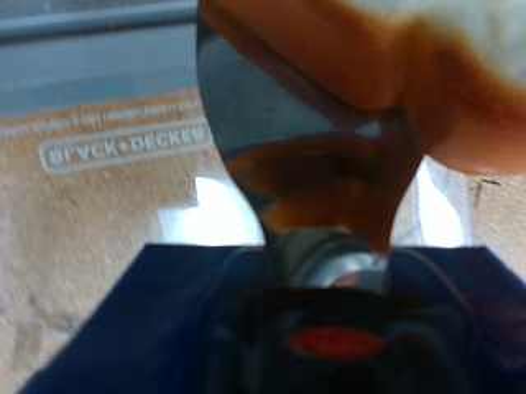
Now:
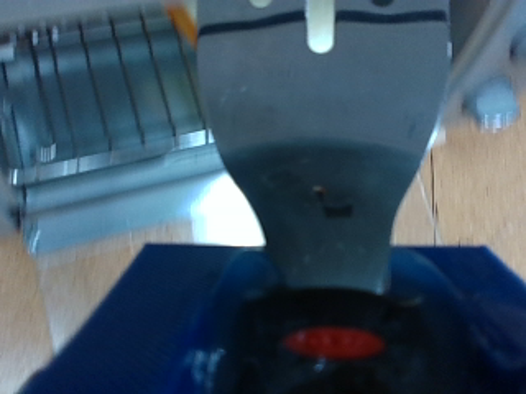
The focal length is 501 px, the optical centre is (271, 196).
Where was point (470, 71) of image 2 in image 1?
out of view
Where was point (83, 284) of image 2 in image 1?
out of view
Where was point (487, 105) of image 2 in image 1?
out of view
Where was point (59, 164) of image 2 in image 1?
out of view
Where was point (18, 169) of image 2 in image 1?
out of view
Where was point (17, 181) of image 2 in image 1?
out of view
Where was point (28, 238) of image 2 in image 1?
out of view
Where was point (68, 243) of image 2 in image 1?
out of view
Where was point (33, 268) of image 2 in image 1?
out of view
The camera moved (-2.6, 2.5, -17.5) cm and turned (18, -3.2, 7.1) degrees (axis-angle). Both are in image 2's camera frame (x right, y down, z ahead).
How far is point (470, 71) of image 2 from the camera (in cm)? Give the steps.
In image 1: out of view, so can't triangulate
Depth by eye ~ 32.5 cm
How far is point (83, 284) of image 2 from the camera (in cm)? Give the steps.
In image 1: out of view, so can't triangulate
Depth by eye ~ 38.0 cm
